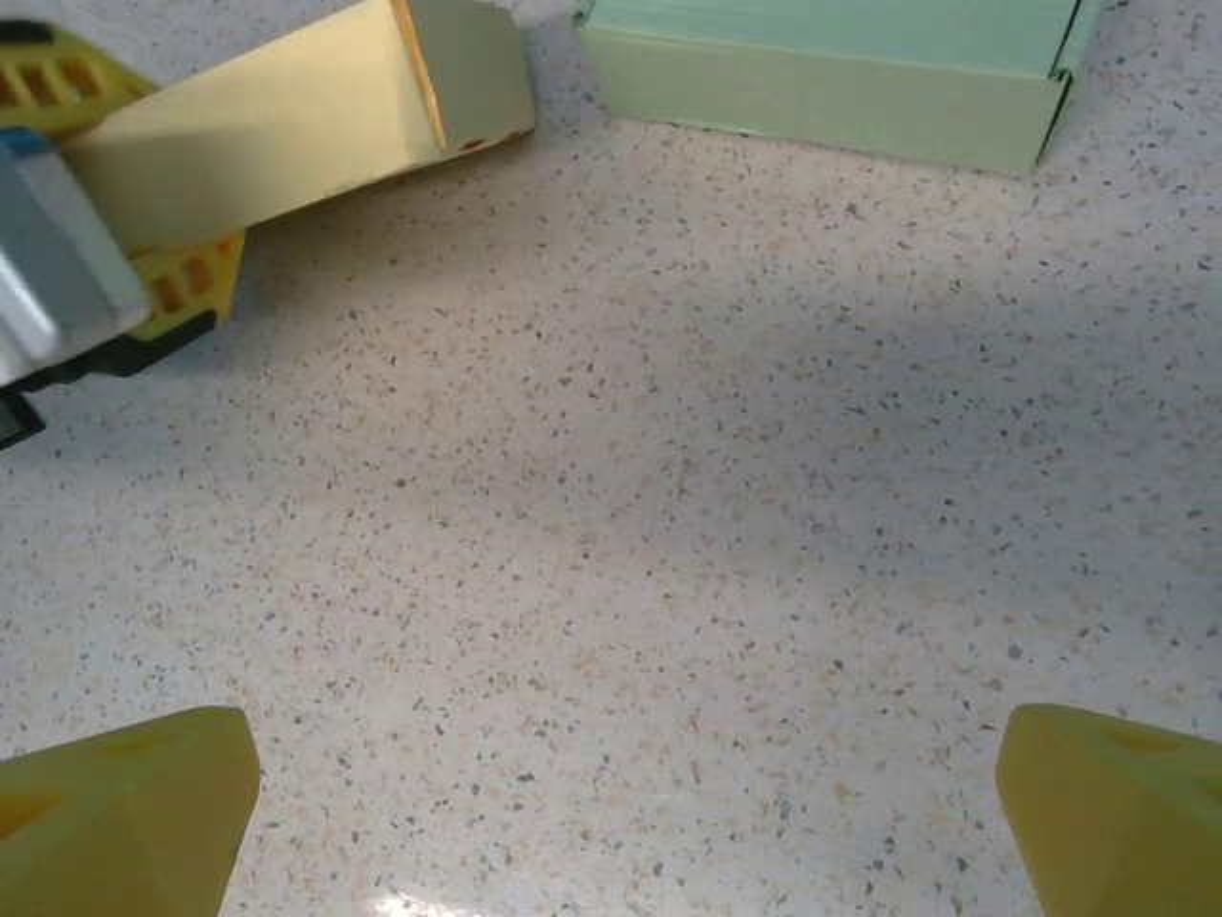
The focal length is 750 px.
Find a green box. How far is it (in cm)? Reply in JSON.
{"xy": [821, 86], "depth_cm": 22.5}
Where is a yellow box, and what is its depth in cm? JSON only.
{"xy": [287, 123], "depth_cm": 20.3}
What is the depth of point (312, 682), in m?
0.26
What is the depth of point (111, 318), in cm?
15.4
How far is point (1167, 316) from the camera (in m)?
0.21
